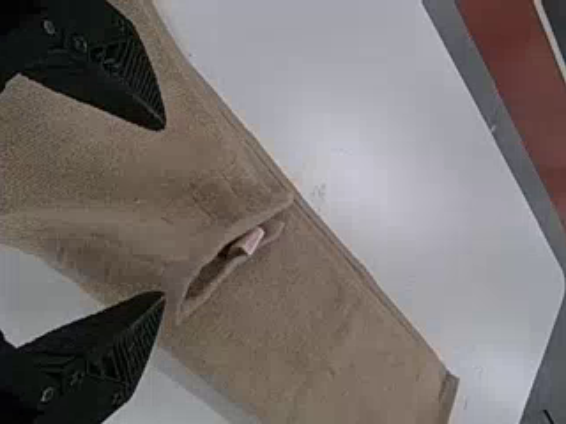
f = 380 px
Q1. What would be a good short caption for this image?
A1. A two-fingered gripper hovers over creased brown cloth on a white surface.

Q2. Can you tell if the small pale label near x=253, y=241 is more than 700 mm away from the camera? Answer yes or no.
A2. no

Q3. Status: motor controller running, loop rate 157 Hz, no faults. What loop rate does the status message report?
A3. 157 Hz

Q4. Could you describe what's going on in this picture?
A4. A piece of brown fabric lies across a white surface, with a raised fold near the middle and a small pale tag-like piece showing there. Two dark, pointed gripper fingers reach in from the left side. A grey edge and a reddish-brown area are visible at the upper right.

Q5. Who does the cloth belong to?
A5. The photo can't tell.

